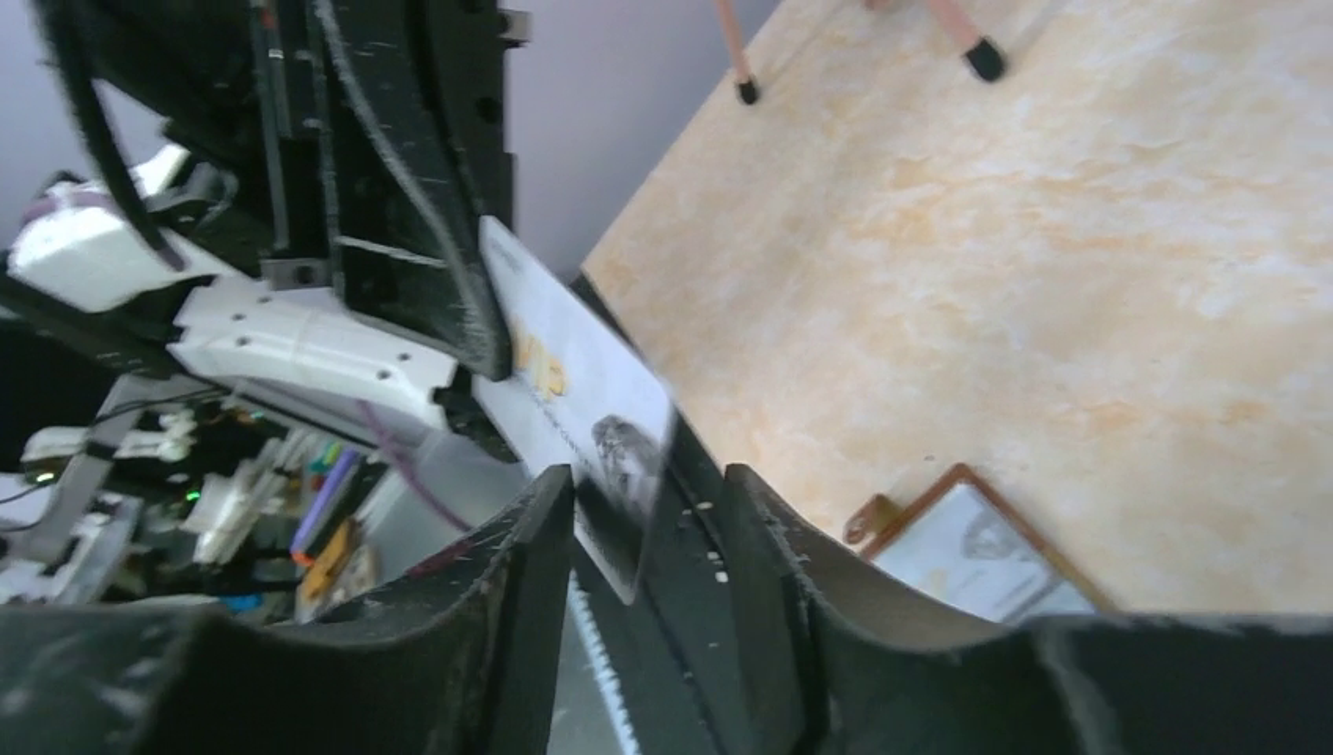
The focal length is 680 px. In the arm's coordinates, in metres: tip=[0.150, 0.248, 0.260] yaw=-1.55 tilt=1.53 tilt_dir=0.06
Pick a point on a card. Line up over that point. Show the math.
Card: at (580, 409)
Spot straight below the gripper: (648, 475)
Error right in the image: about 0.001 m
Error up in the image: about 0.006 m
Image right, in the arm's axes = (cos(yaw), sin(yaw)) = (cos(-1.55), sin(-1.55)) = (0.021, -1.000)
Image up, in the arm's axes = (-sin(yaw), cos(yaw)) = (1.000, 0.021)
Move = error right * image right + error up * image up = 0.001 * (0.021, -1.000) + 0.006 * (1.000, 0.021) = (0.006, -0.001) m
New position = tip + move = (0.150, 0.248) + (0.006, -0.001) = (0.156, 0.247) m
Length of the move = sqrt(0.006^2 + (-0.001)^2) = 0.006 m
Lined up before the move (within 0.02 m)? 0.006 < 0.02, so yes
